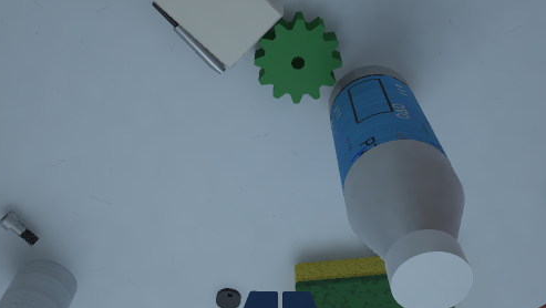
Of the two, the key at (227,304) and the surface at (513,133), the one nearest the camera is the surface at (513,133).
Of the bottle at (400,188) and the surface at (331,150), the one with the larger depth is the surface at (331,150).
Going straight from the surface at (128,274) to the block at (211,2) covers 226 millimetres.
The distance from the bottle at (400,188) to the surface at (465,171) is 161 millimetres.
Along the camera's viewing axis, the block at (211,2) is 282 millimetres out.
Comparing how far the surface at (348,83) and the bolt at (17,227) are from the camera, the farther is the bolt at (17,227).
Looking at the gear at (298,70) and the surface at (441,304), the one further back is the gear at (298,70).
